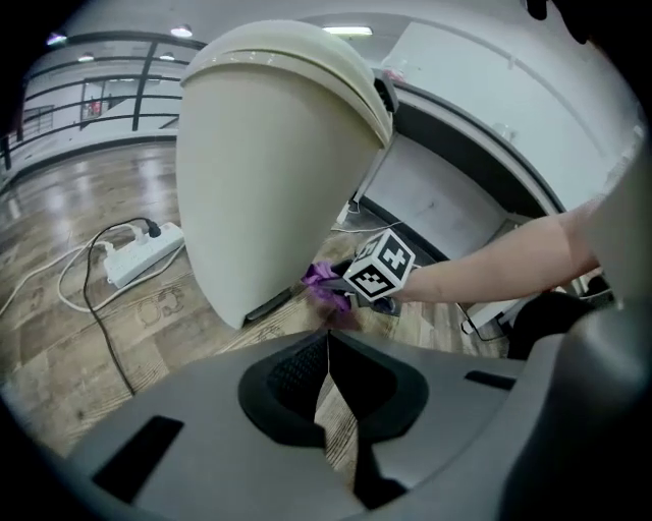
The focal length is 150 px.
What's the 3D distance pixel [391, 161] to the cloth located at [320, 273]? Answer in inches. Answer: 51.6 in
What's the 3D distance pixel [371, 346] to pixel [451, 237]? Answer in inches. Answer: 58.4 in
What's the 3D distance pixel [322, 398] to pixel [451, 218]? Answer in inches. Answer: 57.5 in
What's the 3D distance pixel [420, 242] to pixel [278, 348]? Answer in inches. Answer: 58.9 in
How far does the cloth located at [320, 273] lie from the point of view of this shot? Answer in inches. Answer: 13.3 in
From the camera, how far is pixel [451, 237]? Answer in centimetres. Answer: 110.2 cm
